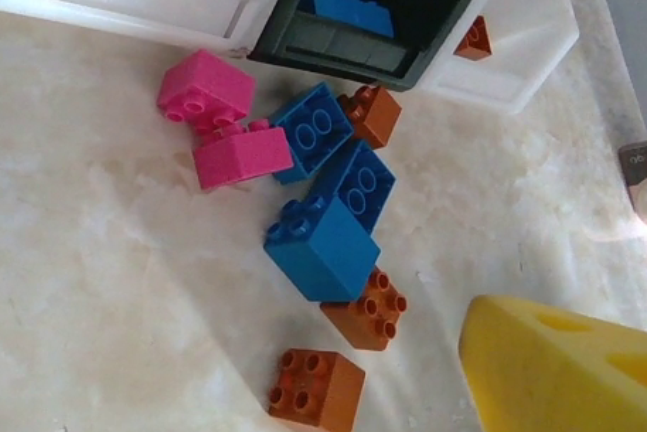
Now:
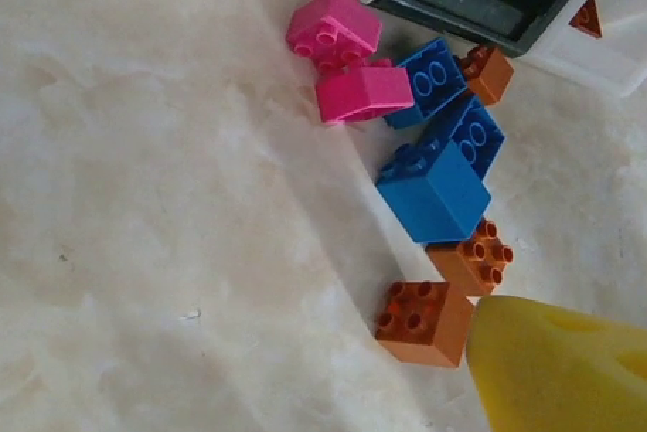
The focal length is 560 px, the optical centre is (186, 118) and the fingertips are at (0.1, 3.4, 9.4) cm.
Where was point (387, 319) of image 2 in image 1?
[278, 395]
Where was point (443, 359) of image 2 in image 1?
out of view
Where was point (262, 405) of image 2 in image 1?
out of view
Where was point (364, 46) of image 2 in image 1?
[236, 109]
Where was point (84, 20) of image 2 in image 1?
out of view
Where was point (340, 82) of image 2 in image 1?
[215, 148]
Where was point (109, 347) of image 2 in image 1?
out of view
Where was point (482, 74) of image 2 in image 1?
[367, 117]
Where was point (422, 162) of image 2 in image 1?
[306, 224]
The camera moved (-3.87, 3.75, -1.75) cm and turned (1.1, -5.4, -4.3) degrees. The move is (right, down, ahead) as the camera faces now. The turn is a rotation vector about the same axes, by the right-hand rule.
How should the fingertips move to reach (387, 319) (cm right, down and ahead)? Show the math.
Same point in image 1: (278, 395)
Lens distortion: small
Corrected for the turn = (278, 395) rotated by (-1.1, 5.4, 4.3) degrees = (312, 422)
Shift in y = 422 - 319 = 103 px
Pixels from centre = 422 - 118 = 304 px
Depth = (focal length × move down - pixels from centre × move ahead) / shift = (560 × 3.75 - 304 × (-1.75)) / 103 = (2100 - (-532)) / 103 = 2632 / 103 = 25.6 cm
Right of the camera ≈ 9.3 cm
Down from the camera ≈ 9.3 cm
Offset = (right, down, depth) - fingertips = (9.3, 9.3, 25.6) - (0.1, 3.4, 9.4) = (9.2, 5.9, 16.2) cm
Is that point where the fingertips would close? no
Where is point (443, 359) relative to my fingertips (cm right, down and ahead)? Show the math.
Same point in image 1: out of view, so can't triangulate
Estimated depth ≈ 23.7 cm
Right of the camera ≈ 11.1 cm
Down from the camera ≈ 10.3 cm
Offset = (right, down, depth) - fingertips = (11.1, 10.3, 23.7) - (0.1, 3.4, 9.4) = (11.0, 6.9, 14.3) cm
Is that point where the fingertips would close? no
